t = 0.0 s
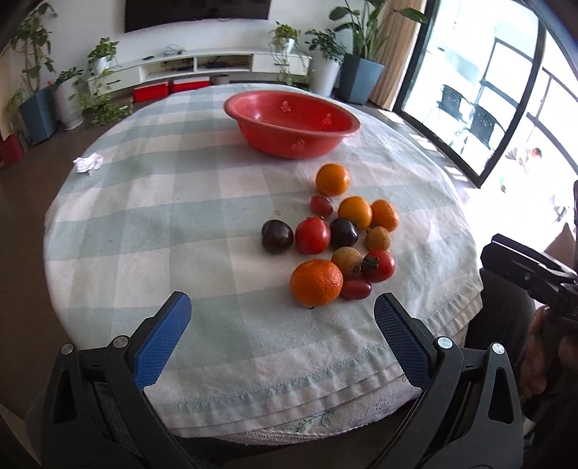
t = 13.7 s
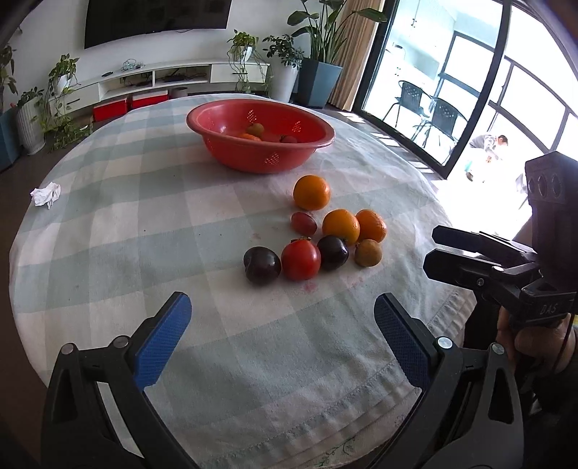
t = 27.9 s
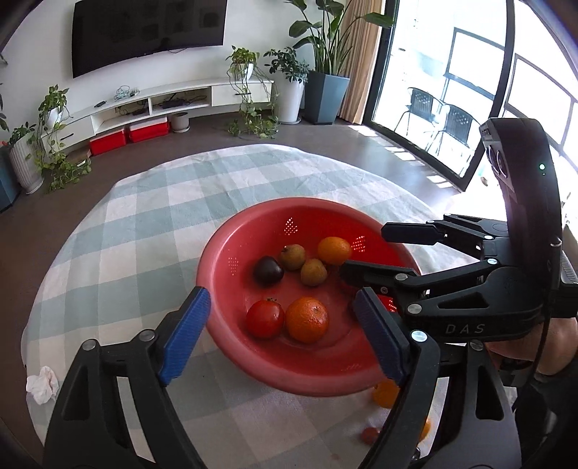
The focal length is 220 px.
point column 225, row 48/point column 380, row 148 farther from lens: point column 380, row 148
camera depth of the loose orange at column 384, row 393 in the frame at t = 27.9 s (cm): 13.1
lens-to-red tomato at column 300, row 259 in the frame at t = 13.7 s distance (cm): 17.1
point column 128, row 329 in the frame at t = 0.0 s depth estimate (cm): 13.3
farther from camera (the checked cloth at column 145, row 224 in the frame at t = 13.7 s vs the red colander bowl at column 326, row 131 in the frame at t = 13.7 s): red colander bowl
